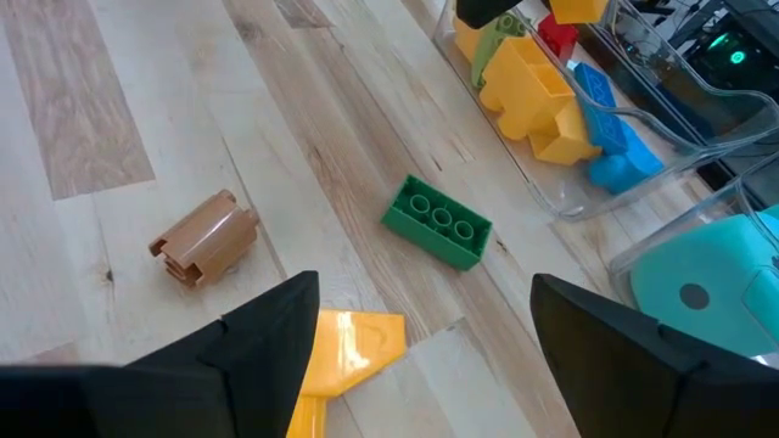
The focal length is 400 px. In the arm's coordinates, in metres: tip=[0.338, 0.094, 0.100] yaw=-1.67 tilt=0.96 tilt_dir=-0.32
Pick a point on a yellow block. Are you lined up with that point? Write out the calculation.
Yellow block: at (348, 347)
Spot straight below the gripper: (356, 358)
Offset right in the image ≈ -0.003 m
Offset up in the image ≈ 0.004 m
Image right, in the arm's axes = (cos(yaw), sin(yaw)) = (cos(-1.67), sin(-1.67)) = (-0.099, -0.995)
Image up, in the arm's axes = (-sin(yaw), cos(yaw)) = (0.995, -0.099)
Move = offset right · image right + offset up · image up = -0.003 · (-0.099, -0.995) + 0.004 · (0.995, -0.099) = (0.004, 0.003) m
New position = tip + move = (0.338, 0.094) + (0.004, 0.003) = (0.342, 0.097) m
Length of the move = √(0.004² + 0.003²) = 0.005 m
Lined up (within 0.02 m)? 0.005 < 0.02, so yes
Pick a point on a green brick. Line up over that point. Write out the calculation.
Green brick: at (438, 222)
Spot straight below the gripper: (356, 358)
Offset right in the image ≈ 0.055 m
Offset up in the image ≈ 0.094 m
Image right, in the arm's axes = (cos(yaw), sin(yaw)) = (cos(-1.67), sin(-1.67)) = (-0.099, -0.995)
Image up, in the arm's axes = (-sin(yaw), cos(yaw)) = (0.995, -0.099)
Move = offset right · image right + offset up · image up = 0.055 · (-0.099, -0.995) + 0.094 · (0.995, -0.099) = (0.088, -0.064) m
New position = tip + move = (0.338, 0.094) + (0.088, -0.064) = (0.426, 0.030) m
Length of the move = √(0.088² + (-0.064)²) = 0.109 m
Already lined up (within 0.02 m)? 0.109 ≥ 0.02, so no
